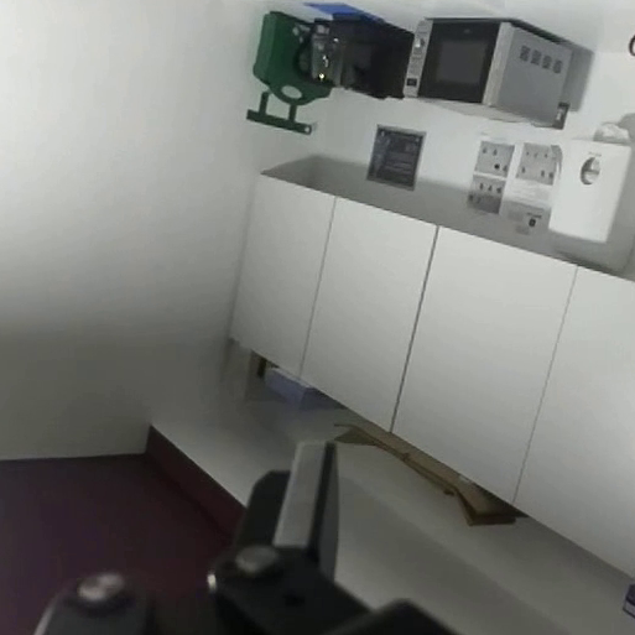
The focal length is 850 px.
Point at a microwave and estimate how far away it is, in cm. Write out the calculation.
Location: (488, 64)
Opposite edges: (412, 49), (566, 83)
Apparent size = sqrt((566 - 412)**2 + (83 - 49)**2) = 158 px
Actual size ~ 50.6 cm
Distance from the camera = focal length * actual size / apparent size = 850 * 50.6 / 158 = 272.2 cm
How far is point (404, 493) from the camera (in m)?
3.030
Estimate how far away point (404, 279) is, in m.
2.893
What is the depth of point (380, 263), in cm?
298.2
